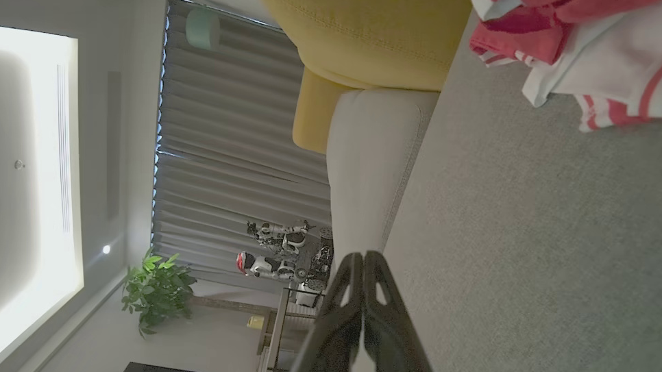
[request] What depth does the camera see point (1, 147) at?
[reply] Depth: 227.6 cm.
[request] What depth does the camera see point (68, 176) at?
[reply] Depth: 287.3 cm.
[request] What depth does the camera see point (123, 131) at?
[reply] Depth: 375.9 cm.
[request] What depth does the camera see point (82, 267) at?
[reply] Depth: 324.3 cm.
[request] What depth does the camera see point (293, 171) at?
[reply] Depth: 396.2 cm.
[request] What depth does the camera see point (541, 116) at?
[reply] Depth: 19.9 cm.
